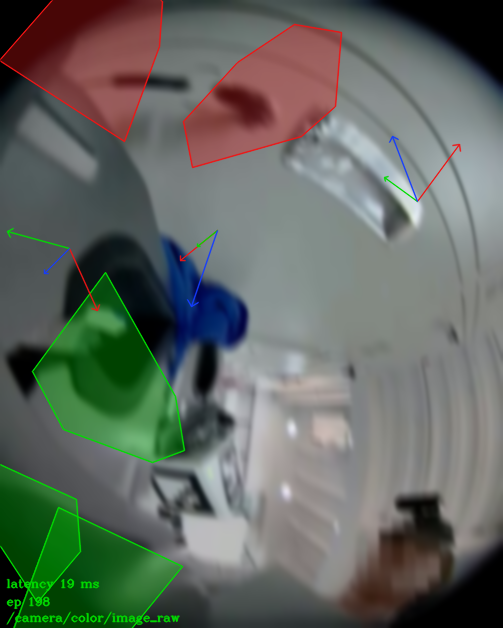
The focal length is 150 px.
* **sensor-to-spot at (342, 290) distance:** 0.149 m
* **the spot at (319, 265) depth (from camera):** 0.127 m
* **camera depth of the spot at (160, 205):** 0.089 m
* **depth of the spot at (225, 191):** 0.083 m
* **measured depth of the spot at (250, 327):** 0.248 m
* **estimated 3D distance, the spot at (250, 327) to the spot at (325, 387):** 4.973 m
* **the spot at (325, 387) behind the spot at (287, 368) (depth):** 3.593 m
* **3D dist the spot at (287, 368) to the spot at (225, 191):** 0.494 m
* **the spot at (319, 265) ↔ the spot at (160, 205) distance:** 0.146 m
